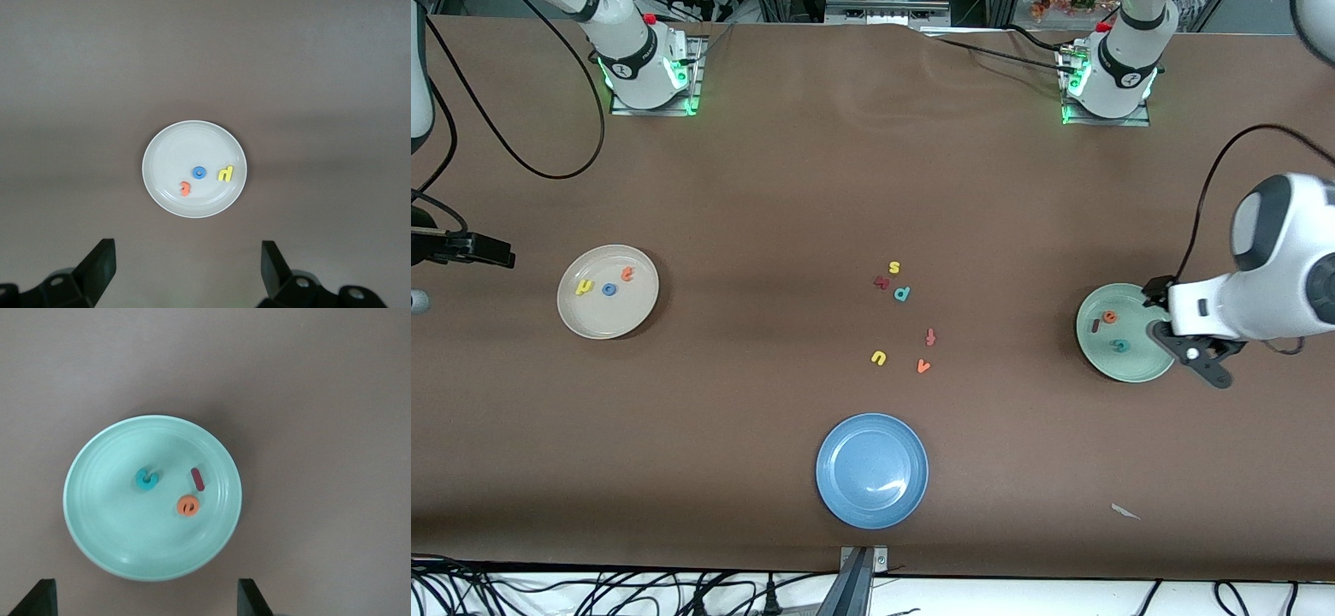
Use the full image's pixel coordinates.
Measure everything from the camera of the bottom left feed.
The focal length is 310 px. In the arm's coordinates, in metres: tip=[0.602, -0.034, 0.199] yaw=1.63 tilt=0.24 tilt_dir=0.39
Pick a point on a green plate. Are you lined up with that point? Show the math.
Green plate: at (94, 546)
Going straight down, the gripper lands at: (144, 473)
Gap right in the image: about -0.062 m
Gap up in the image: about -0.083 m
Image right, in the arm's axes = (cos(yaw), sin(yaw)) = (cos(1.63), sin(1.63)) = (-0.059, 0.998)
Image up, in the arm's axes = (-sin(yaw), cos(yaw)) = (-0.998, -0.059)
Move = gap right * image right + gap up * image up = -0.062 * (-0.059, 0.998) + (-0.083) * (-0.998, -0.059) = (0.086, -0.057) m
New position = tip + move = (0.602, -0.034) + (0.086, -0.057) = (0.688, -0.091) m
Distance to move = sqrt(0.086^2 + (-0.057)^2) = 0.103 m
Lined up (within 0.02 m)? 0.103 >= 0.02, so no
